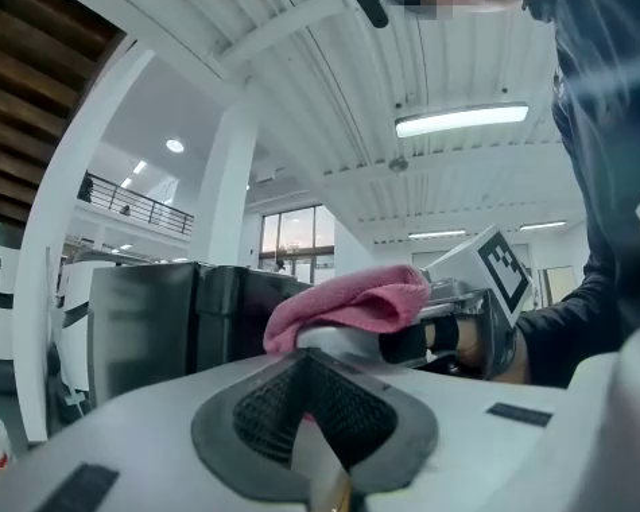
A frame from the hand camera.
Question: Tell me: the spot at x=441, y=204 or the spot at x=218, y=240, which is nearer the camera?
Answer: The nearer one is the spot at x=218, y=240.

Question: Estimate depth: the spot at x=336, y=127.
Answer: The camera is 6.5ft from the spot at x=336, y=127.

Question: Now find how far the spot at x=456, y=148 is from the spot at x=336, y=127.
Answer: It comes to 5.1ft.

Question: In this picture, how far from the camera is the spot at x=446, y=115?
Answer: Looks like 4.3ft.

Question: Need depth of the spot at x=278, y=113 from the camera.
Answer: About 5.7ft.

